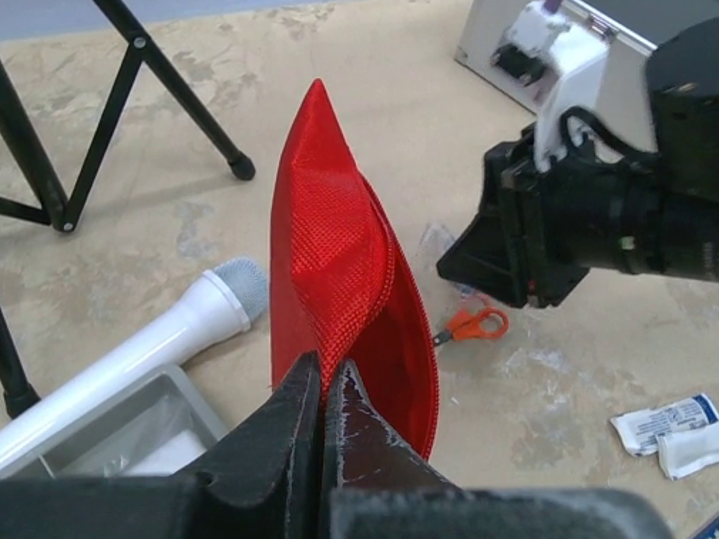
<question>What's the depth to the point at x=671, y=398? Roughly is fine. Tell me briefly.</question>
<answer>Looks like 417 millimetres.</answer>
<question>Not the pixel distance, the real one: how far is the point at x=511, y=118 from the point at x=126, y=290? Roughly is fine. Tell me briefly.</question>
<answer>398 millimetres</answer>
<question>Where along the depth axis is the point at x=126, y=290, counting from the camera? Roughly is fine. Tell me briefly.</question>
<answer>The camera is 399 millimetres from the point at x=126, y=290.</answer>
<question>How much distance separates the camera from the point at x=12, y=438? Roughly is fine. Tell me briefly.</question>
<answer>Looks like 304 millimetres.</answer>
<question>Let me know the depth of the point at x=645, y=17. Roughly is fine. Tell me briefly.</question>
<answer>I'd say 585 millimetres.</answer>
